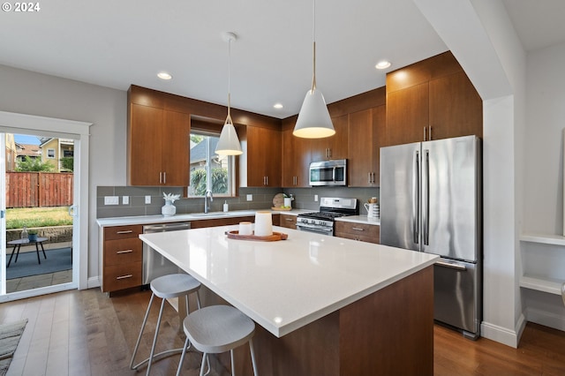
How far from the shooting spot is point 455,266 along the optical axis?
7.67ft

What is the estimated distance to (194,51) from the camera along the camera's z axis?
8.48 feet

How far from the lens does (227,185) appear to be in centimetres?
484

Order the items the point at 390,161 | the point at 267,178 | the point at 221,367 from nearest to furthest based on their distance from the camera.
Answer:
the point at 221,367
the point at 390,161
the point at 267,178

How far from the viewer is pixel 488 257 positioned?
7.50 feet

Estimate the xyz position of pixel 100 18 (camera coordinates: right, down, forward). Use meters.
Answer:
(-1.42, -1.32, 2.09)

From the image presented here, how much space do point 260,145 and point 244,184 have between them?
2.52ft

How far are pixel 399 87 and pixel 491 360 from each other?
256 centimetres

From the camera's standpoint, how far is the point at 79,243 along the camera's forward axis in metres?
3.35

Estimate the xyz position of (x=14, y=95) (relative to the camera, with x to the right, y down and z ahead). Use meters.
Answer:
(-2.96, -1.02, 2.97)

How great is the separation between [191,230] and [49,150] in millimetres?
2262

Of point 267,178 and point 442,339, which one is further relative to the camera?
point 267,178

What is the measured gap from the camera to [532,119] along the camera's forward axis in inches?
101

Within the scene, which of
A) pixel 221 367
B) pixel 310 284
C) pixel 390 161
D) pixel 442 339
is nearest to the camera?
pixel 310 284

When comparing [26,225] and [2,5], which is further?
[26,225]

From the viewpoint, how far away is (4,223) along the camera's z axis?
2986 mm

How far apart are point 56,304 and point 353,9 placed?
404cm

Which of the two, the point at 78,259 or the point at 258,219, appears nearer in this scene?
the point at 258,219

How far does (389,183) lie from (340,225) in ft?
3.32

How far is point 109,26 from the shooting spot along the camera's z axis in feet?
7.19

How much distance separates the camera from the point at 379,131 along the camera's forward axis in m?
3.55

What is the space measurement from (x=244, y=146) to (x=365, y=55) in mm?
2546

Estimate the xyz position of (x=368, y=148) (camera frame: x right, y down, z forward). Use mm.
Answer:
(1177, -537, 3670)
